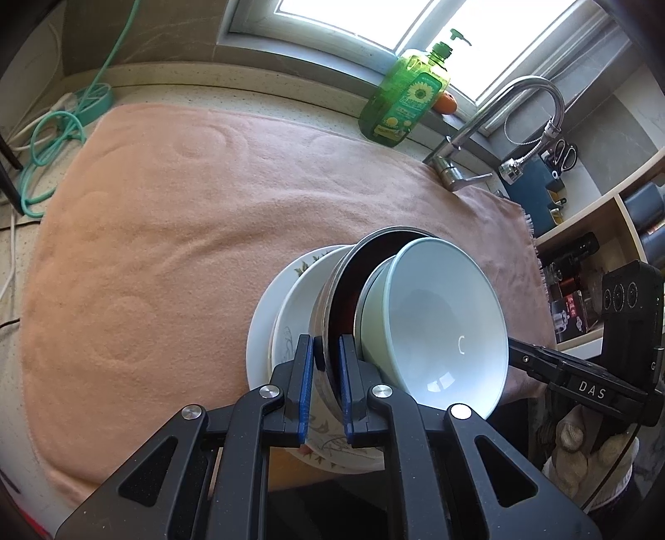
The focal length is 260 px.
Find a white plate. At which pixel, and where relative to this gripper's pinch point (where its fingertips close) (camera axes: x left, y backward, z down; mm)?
(260, 332), offset (46, -39, 5)

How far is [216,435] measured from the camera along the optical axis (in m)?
0.063

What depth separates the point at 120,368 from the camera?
138mm

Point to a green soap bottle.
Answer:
(403,100)

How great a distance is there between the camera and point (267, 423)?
0.068m

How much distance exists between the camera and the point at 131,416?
0.418ft

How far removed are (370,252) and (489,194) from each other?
53.7 centimetres

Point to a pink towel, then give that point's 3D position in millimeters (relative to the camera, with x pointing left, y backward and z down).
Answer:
(166, 249), at (138, -187, -22)

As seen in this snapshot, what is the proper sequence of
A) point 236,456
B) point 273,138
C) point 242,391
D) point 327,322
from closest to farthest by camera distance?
point 236,456 → point 327,322 → point 242,391 → point 273,138

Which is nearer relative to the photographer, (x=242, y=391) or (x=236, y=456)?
(x=236, y=456)

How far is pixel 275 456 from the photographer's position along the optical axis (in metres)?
0.163

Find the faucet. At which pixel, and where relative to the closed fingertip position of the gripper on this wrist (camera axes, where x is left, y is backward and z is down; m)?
[477,122], offset (-0.255, -0.190, -0.296)

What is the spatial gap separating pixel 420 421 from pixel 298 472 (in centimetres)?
16.5

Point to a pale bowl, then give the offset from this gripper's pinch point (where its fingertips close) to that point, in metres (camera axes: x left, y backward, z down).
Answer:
[437, 328], offset (-0.070, -0.020, -0.001)

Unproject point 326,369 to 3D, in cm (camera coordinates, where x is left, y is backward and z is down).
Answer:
(0.1, -10.6, 4.1)

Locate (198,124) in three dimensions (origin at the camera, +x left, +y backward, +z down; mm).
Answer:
(163, -250, -191)

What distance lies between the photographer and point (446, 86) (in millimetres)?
315

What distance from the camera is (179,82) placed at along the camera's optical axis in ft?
0.998

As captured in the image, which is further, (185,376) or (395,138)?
(395,138)

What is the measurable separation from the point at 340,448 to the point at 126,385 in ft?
0.549

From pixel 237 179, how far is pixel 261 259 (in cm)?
9.5

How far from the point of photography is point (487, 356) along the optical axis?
0.454 feet

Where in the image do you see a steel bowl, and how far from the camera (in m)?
[333, 308], 0.123 m
